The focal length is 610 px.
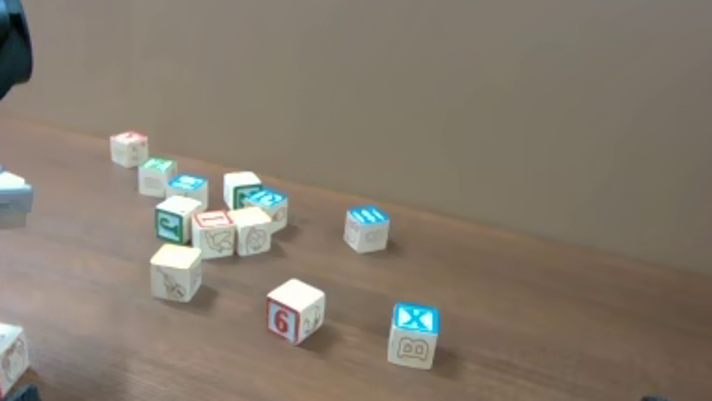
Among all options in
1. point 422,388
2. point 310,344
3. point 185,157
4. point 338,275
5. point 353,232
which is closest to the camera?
point 422,388

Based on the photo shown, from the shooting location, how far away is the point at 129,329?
16.05 inches

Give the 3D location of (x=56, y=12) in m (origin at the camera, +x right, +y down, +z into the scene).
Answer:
(-0.352, -0.222, 0.698)

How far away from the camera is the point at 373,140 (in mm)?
639

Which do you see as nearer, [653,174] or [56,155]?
[653,174]

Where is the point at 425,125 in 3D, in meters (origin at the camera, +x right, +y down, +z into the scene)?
(0.070, -0.076, 0.616)

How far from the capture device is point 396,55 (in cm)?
60.0

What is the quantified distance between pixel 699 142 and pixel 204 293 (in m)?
0.450

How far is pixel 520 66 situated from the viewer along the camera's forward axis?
1.866 ft

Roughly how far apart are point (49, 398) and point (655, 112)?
52.8cm

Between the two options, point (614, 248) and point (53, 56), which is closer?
point (614, 248)

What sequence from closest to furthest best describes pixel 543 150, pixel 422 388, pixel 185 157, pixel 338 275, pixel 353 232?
1. pixel 422 388
2. pixel 338 275
3. pixel 353 232
4. pixel 543 150
5. pixel 185 157

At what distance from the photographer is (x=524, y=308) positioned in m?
0.491

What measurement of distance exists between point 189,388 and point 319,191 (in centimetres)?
32.6

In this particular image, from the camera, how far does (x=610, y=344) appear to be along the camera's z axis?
0.458m

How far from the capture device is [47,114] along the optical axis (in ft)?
2.484

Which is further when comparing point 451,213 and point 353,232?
point 451,213

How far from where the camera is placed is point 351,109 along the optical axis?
63.4 cm

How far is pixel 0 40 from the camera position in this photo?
0.839 feet

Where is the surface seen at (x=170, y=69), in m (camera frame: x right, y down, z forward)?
(-0.211, -0.149, 0.682)

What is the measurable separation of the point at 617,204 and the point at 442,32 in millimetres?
235

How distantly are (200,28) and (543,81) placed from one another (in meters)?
0.362

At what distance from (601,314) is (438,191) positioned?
207mm
